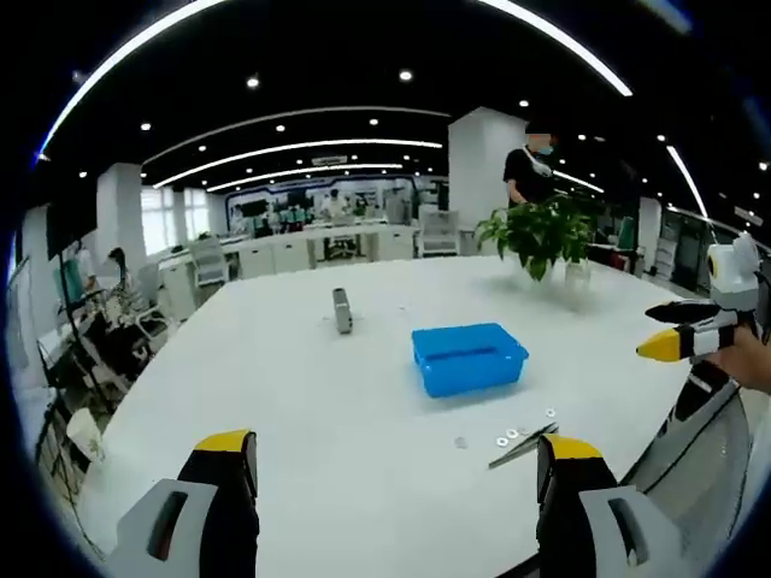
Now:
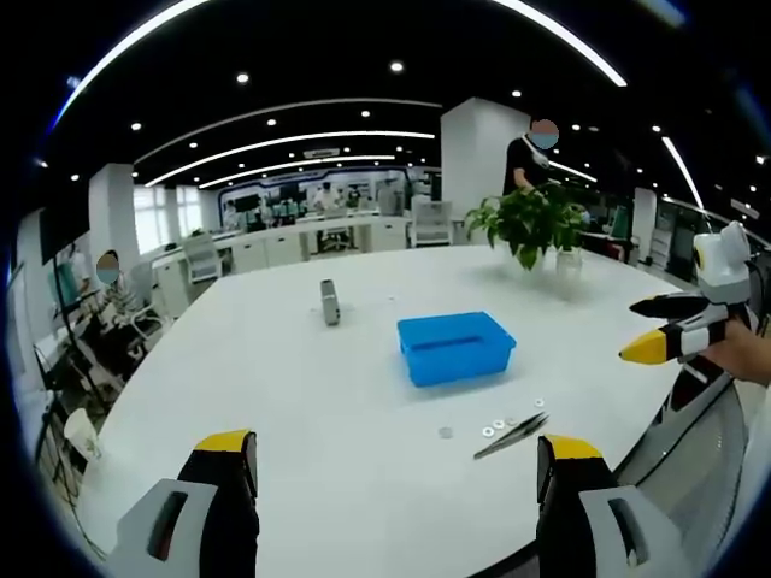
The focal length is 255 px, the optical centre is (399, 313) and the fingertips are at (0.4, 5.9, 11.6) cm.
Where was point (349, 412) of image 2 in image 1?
[363, 421]
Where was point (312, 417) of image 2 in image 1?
[324, 425]
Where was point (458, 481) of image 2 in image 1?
[469, 490]
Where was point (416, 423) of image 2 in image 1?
[428, 433]
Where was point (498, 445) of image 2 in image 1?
[512, 454]
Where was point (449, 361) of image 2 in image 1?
[464, 372]
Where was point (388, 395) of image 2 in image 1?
[400, 405]
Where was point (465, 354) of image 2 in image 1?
[479, 365]
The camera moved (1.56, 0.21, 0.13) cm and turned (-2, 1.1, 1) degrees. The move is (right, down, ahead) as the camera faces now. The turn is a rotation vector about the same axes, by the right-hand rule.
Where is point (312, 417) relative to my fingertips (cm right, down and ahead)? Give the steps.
Same point in image 1: (324, 425)
Lens distortion: too large to triangulate
Depth by eye ≈ 30.5 cm
Right of the camera ≈ -11.5 cm
Down from the camera ≈ 13.8 cm
Offset = (right, down, depth) - fingertips = (-11.5, 13.8, 30.5) - (0.4, 5.9, 11.6) = (-11.9, 7.9, 18.9) cm
Would the fingertips close on that exact spot? no
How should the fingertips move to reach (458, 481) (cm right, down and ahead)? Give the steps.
Same point in image 1: (469, 490)
Lens distortion: too large to triangulate
Depth by eye ≈ 21.9 cm
Right of the camera ≈ 6.2 cm
Down from the camera ≈ 17.5 cm
Offset = (right, down, depth) - fingertips = (6.2, 17.5, 21.9) - (0.4, 5.9, 11.6) = (5.8, 11.6, 10.3) cm
Would the fingertips close on that exact spot? no
